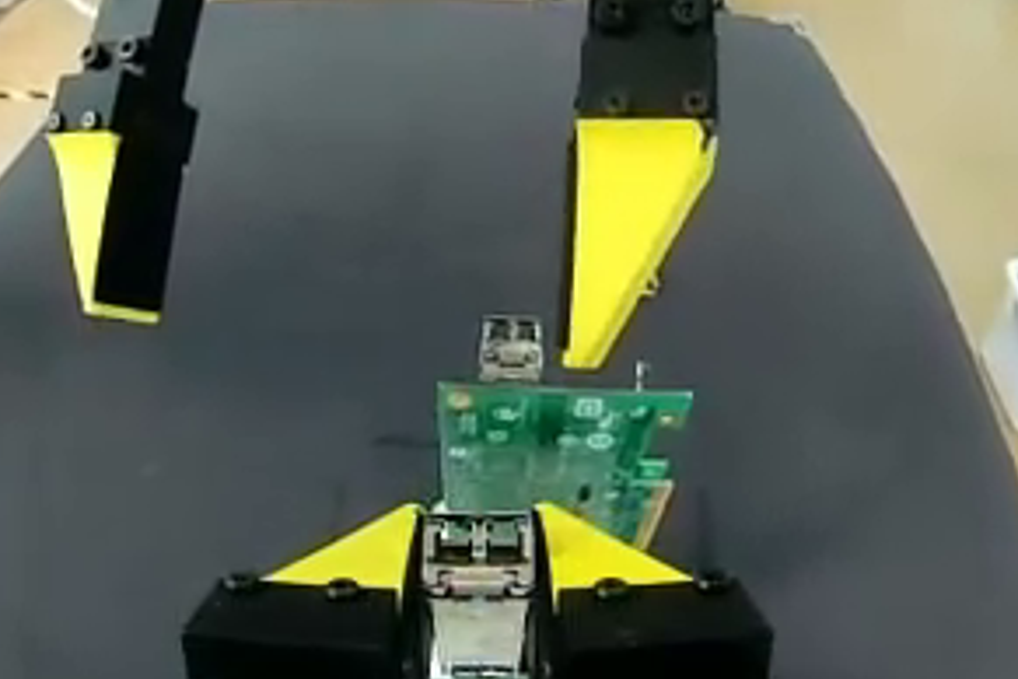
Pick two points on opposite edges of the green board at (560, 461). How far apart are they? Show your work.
Real span ≈ 6.4 cm
Opposite edges: (442, 455), (665, 467)
Apparent span = √((665 - 442)² + (467 - 455)²) = 223 px
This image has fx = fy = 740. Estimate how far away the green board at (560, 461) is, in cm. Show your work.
Distance = focal length · real span / apparent span = 740 · 6.4 / 223 = 21.2 cm
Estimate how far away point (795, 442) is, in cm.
33.5
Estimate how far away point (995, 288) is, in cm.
144.9
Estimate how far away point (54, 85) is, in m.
2.057
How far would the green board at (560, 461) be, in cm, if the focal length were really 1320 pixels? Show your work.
Distance = focal length · real span / apparent span = 1320 · 6.4 / 223 = 37.9 cm
